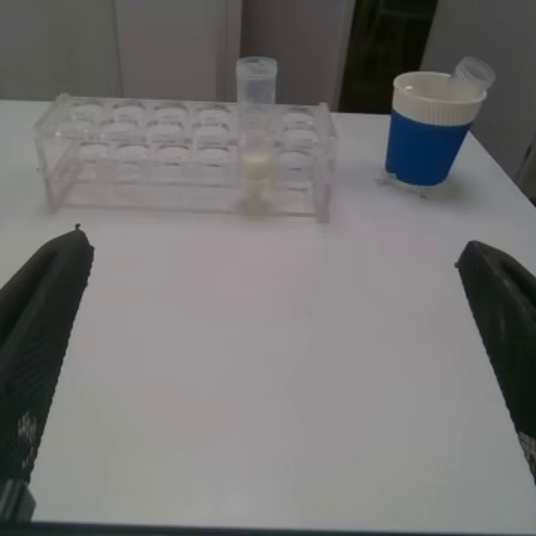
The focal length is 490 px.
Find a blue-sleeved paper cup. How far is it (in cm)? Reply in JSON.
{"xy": [438, 101], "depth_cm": 39.4}
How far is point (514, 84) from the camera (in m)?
1.42
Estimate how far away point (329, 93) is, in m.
1.22
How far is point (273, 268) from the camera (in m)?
0.36
